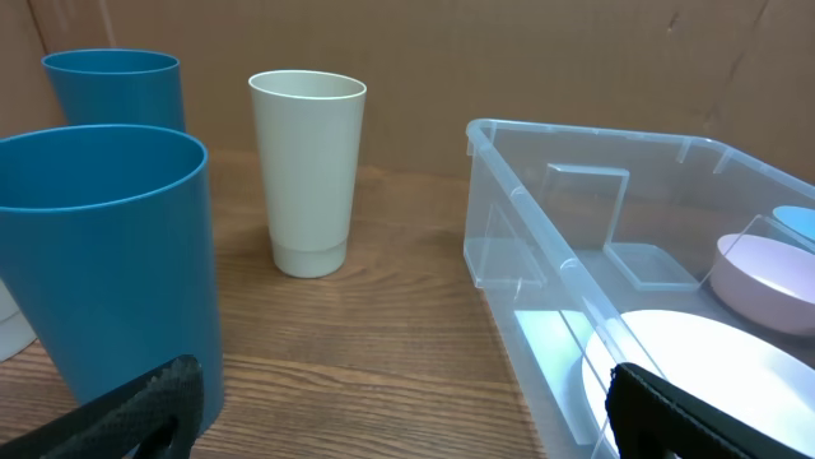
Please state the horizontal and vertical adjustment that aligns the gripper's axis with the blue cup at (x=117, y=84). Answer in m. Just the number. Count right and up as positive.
-0.206, 0.037
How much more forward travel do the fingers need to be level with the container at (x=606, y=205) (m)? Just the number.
0.337
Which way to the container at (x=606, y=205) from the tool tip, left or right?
right
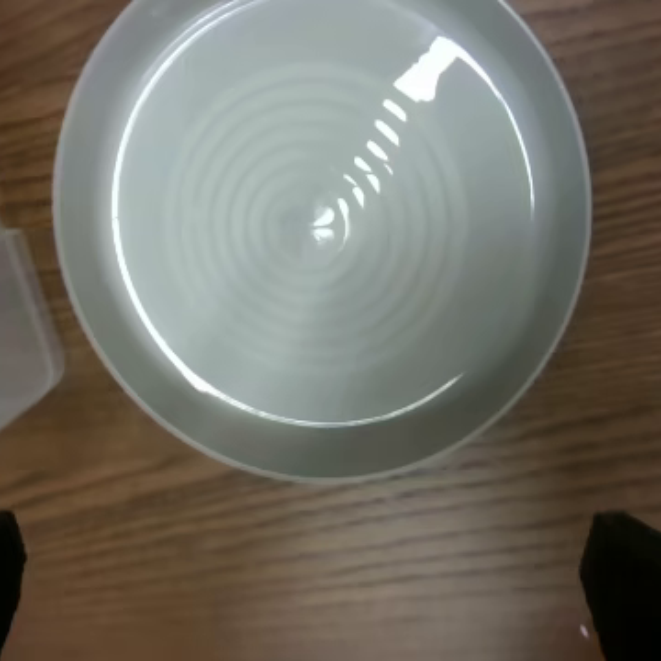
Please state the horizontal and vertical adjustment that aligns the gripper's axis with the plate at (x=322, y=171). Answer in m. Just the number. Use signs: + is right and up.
0.009, 0.034
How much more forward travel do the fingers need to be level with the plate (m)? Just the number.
0.143
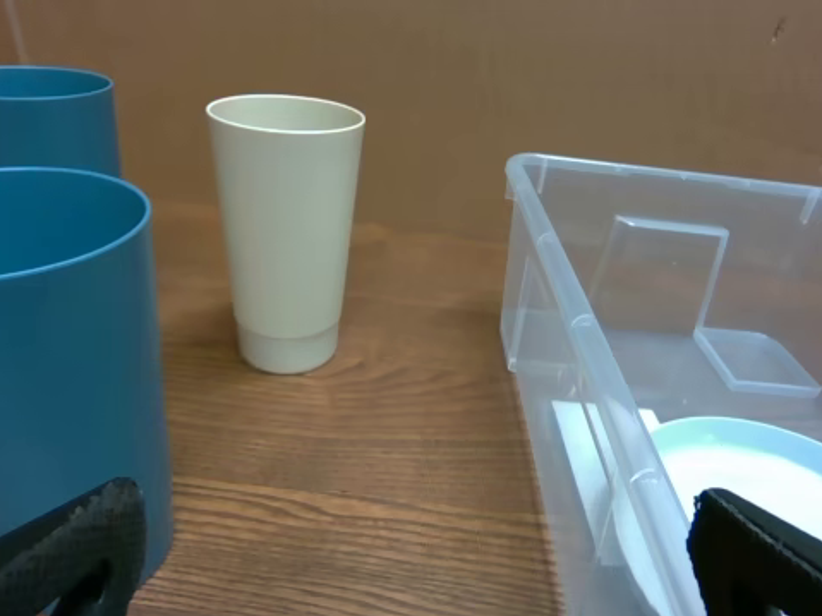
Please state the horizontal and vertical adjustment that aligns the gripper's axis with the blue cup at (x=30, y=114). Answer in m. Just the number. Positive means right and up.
-0.206, 0.037
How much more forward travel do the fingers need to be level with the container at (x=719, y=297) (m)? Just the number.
0.342
